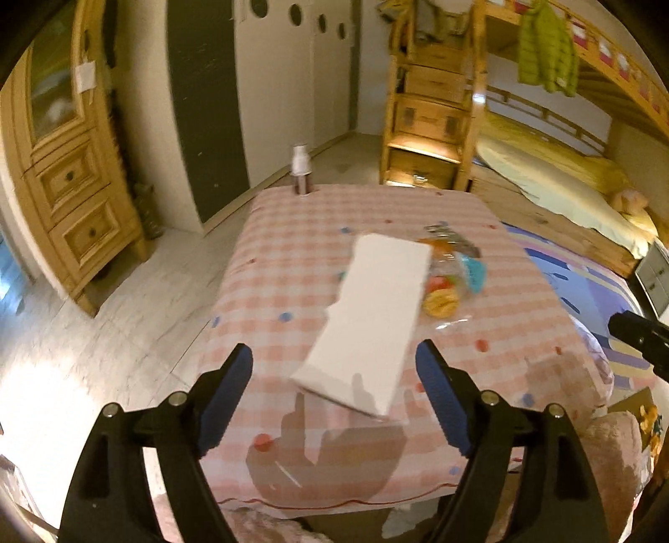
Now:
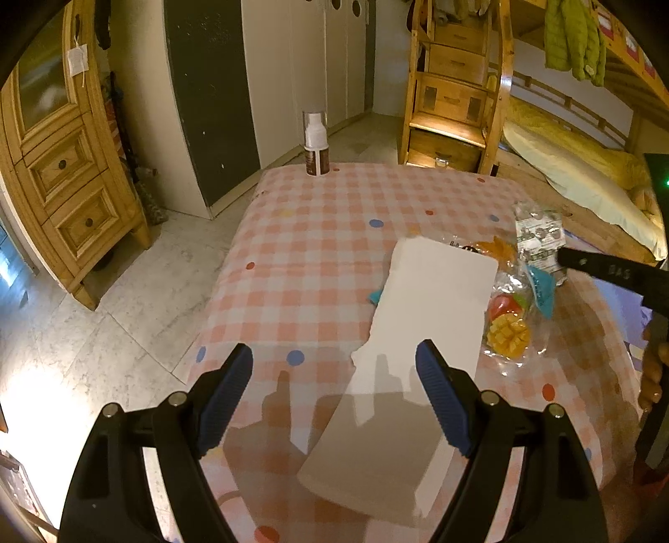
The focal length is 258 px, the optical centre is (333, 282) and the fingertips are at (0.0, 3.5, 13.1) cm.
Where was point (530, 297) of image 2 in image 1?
[462, 277]
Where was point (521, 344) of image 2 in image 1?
[451, 309]
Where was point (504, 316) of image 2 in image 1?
[439, 290]
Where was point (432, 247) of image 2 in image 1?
[380, 244]
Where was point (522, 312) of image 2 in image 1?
[455, 288]
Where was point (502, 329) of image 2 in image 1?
[437, 299]
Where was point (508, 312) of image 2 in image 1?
[443, 288]
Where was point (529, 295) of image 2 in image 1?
[462, 276]
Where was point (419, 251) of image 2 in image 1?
[371, 246]
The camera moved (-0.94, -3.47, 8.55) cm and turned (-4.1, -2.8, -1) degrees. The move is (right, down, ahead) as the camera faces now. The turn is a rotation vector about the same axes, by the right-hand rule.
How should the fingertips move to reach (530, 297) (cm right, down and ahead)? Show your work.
In image 1: (462, 277)
Lens distortion: too large to triangulate
Estimated depth ≈ 16.8 cm
Right of the camera ≈ 16.3 cm
Down from the camera ≈ 1.2 cm
From the fingertips = (right, down, depth) - fingertips = (16.3, 1.2, 16.8) - (0.0, 3.5, 13.1) = (16.3, -2.3, 3.7) cm
If I closed now, would that point be between the fingertips? no
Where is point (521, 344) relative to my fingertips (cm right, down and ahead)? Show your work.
In image 1: (451, 309)
Lens distortion: too large to triangulate
Estimated depth ≈ 15.0 cm
Right of the camera ≈ 13.9 cm
Down from the camera ≈ 4.6 cm
From the fingertips = (right, down, depth) - fingertips = (13.9, 4.6, 15.0) - (0.0, 3.5, 13.1) = (13.9, 1.1, 1.9) cm
If I closed now, would that point be between the fingertips? no
